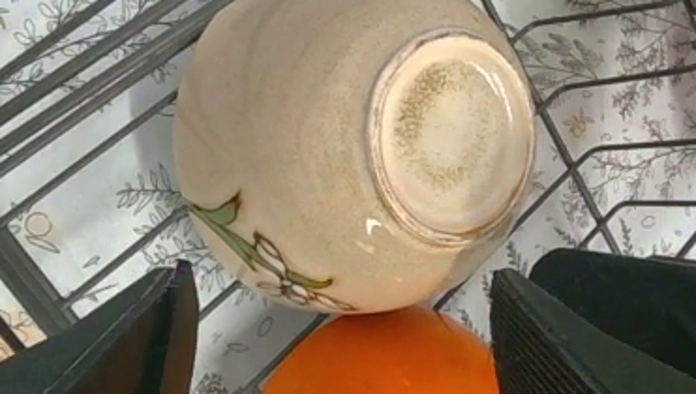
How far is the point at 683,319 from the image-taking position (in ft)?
0.626

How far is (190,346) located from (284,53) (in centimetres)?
9.8

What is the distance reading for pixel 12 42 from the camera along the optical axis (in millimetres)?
245

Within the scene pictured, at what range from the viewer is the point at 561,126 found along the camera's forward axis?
365 mm

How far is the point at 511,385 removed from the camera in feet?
0.422

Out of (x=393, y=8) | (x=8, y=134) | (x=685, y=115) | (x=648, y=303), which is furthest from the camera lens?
(x=685, y=115)

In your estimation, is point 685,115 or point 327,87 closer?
point 327,87

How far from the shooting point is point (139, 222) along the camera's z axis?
267mm

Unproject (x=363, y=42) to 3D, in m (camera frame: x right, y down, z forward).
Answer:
(0.004, -0.041, 0.213)

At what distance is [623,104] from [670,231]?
7.1cm

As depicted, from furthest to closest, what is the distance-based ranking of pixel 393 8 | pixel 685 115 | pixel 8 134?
pixel 685 115
pixel 8 134
pixel 393 8

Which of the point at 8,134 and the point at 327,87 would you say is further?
the point at 8,134

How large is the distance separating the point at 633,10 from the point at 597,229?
0.352 feet

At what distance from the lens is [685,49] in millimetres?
411

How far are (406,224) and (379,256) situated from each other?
0.012 meters

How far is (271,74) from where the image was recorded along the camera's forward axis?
217 mm

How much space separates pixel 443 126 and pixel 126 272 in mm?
117

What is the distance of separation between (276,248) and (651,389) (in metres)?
0.147

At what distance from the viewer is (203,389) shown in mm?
280

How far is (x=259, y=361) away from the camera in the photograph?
0.952ft

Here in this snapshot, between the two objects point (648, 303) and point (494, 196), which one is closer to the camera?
point (648, 303)

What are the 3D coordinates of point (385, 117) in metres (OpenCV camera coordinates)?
(0.010, -0.021, 0.212)

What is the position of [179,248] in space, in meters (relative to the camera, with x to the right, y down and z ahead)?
(-0.057, 0.017, 0.275)
